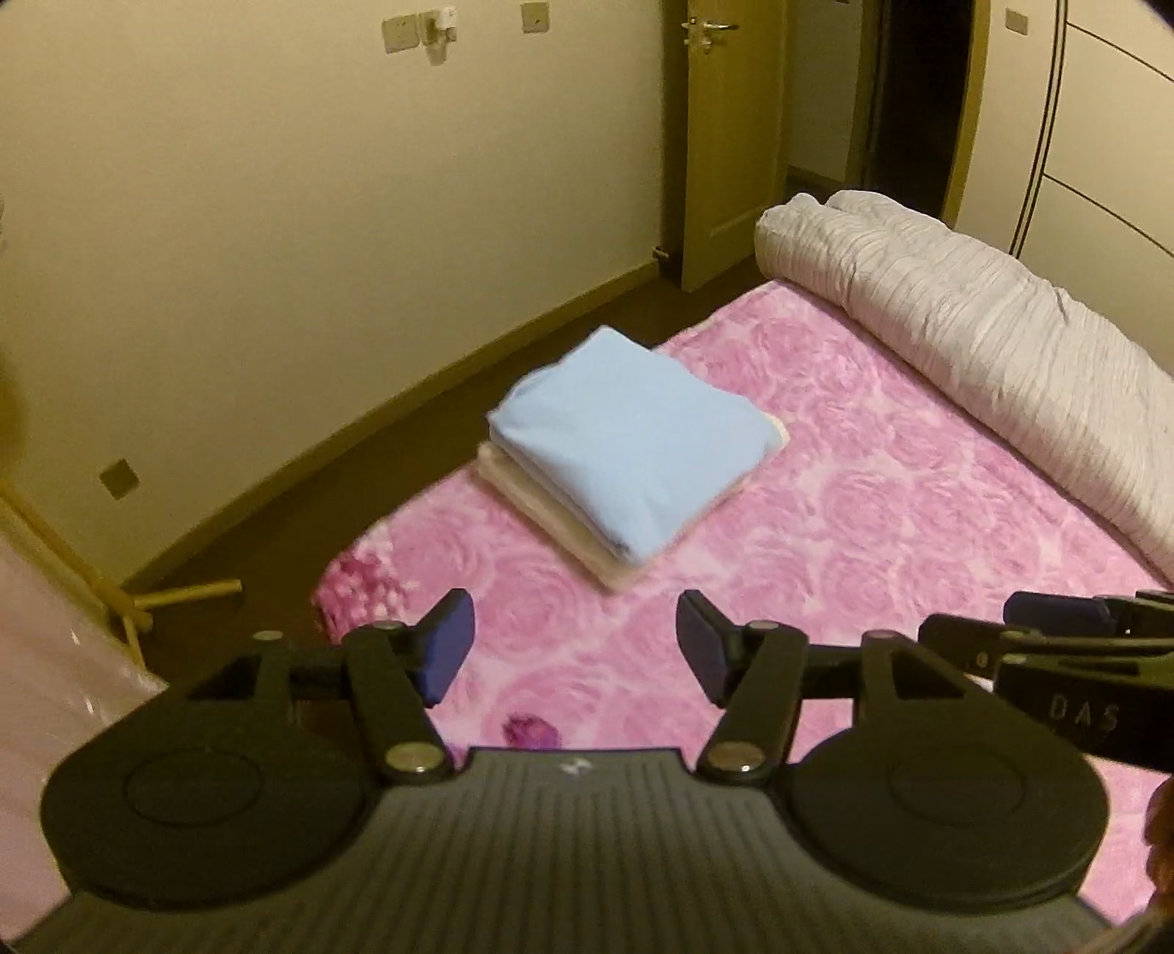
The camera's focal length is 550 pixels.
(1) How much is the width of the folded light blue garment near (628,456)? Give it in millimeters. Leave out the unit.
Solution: 243
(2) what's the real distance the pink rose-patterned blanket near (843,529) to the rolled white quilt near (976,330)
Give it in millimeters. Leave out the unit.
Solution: 448
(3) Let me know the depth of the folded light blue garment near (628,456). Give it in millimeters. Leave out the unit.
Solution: 587
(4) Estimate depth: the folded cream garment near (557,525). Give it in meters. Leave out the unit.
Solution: 0.601
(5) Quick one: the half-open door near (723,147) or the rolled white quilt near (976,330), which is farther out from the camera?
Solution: half-open door
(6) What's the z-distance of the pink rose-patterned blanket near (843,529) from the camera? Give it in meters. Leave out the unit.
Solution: 0.608
